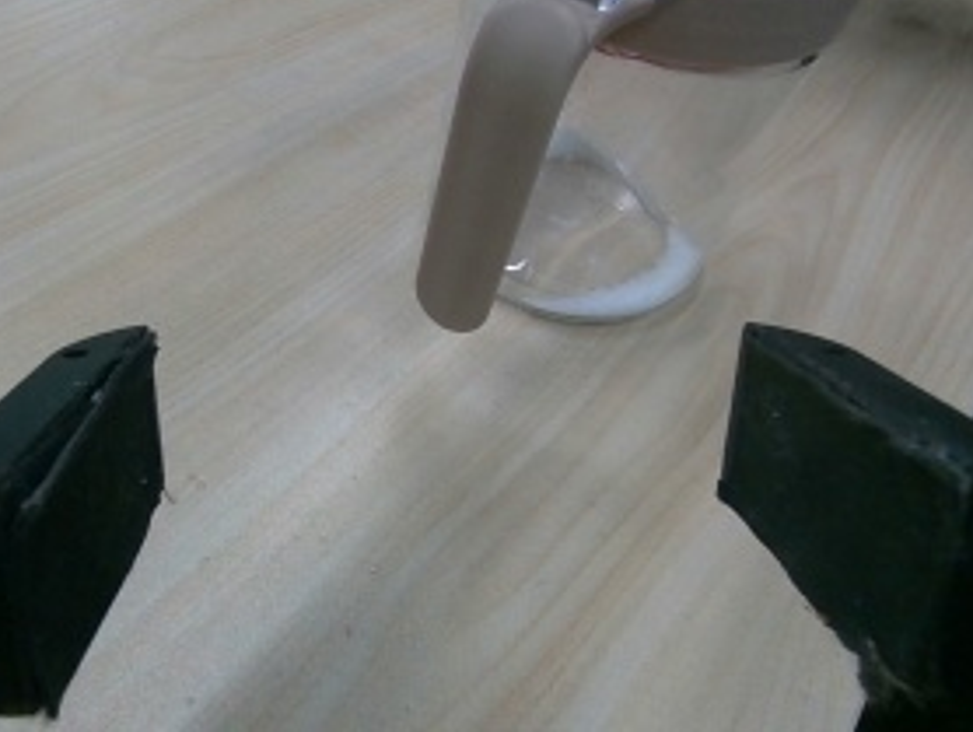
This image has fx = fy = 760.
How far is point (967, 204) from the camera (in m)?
0.249
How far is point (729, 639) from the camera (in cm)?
14.7
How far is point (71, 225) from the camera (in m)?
0.200
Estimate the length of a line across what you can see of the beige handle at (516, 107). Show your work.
Actual size ≈ 6.5 cm
Endpoints: (417, 296), (572, 2)
Apparent size = √((572 - 417)² + (296 - 2)²) = 332 px
